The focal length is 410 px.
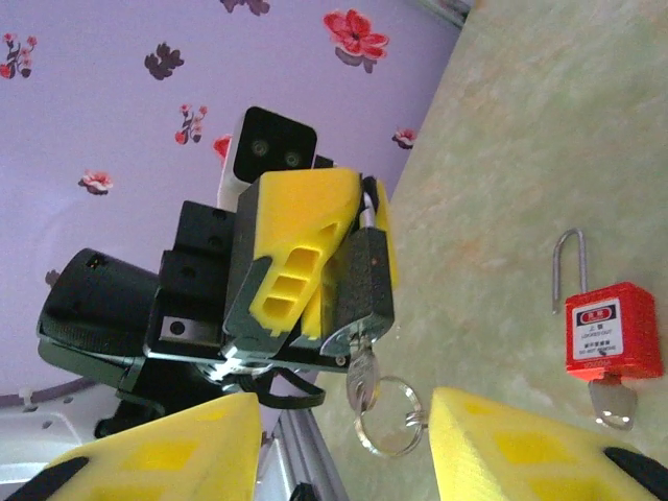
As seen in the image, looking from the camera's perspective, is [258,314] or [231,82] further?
[231,82]

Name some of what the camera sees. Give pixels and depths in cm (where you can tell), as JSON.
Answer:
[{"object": "black lock", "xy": [365, 282], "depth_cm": 10.9}, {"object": "red padlock", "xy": [614, 329], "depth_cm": 20.6}, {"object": "thin ring", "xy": [388, 418]}]

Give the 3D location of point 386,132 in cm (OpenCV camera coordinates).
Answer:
(8.7, -20.8, 70.9)

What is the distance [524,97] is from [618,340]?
0.285 metres

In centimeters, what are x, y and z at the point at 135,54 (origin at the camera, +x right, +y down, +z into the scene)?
(-30.3, -29.5, 60.4)

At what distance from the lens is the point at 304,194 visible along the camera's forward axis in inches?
5.20

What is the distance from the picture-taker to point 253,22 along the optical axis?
2.093ft

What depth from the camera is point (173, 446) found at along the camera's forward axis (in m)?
0.066

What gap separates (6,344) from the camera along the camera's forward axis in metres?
0.604

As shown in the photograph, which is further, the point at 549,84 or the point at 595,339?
the point at 549,84

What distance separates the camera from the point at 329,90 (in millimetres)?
678

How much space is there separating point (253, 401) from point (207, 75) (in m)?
0.652

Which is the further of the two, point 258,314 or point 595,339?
point 595,339

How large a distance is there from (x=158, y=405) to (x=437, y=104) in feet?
1.778

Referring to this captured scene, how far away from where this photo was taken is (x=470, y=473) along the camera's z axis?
67 millimetres

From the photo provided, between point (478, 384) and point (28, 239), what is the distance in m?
0.646

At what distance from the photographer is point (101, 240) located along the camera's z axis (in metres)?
0.620

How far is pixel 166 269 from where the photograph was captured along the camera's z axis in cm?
17.0
